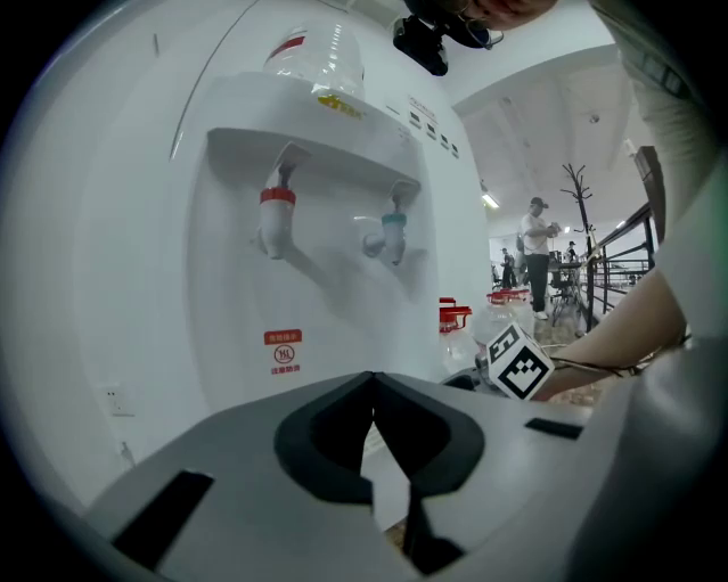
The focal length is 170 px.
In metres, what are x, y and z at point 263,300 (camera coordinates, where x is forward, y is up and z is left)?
(0.141, -0.008, 0.089)

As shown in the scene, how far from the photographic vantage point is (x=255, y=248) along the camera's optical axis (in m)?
0.14

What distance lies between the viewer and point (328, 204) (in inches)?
6.67

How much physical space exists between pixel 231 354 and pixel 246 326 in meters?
0.03

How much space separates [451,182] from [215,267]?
1071mm

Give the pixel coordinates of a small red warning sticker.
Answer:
(285, 353)

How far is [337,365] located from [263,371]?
77 mm

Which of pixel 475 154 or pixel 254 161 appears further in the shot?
pixel 475 154

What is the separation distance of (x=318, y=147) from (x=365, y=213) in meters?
0.09

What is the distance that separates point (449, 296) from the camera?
0.73 metres

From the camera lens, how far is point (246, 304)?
13.3 cm

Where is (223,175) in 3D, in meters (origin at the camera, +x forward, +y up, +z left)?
(0.105, 0.097, 0.118)

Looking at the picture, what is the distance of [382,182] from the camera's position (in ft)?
0.63

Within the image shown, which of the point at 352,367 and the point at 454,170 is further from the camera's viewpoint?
the point at 454,170

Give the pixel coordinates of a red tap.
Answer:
(273, 216)

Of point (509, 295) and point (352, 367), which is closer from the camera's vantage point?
point (352, 367)

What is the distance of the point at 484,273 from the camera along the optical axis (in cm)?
100.5

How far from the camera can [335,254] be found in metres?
0.18

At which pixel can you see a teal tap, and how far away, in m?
(392, 230), 0.166 m

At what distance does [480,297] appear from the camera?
0.95m
